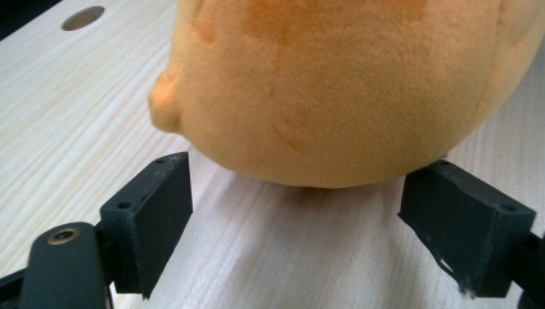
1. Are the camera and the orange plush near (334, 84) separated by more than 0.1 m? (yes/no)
No
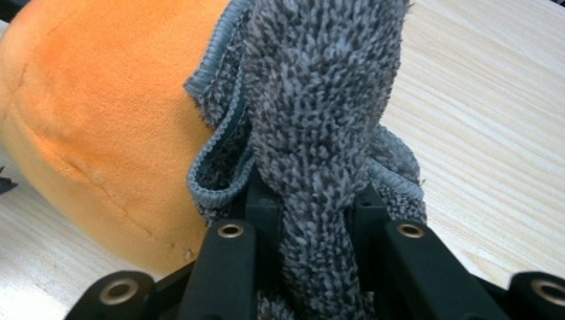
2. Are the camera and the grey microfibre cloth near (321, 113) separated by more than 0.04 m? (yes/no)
Yes
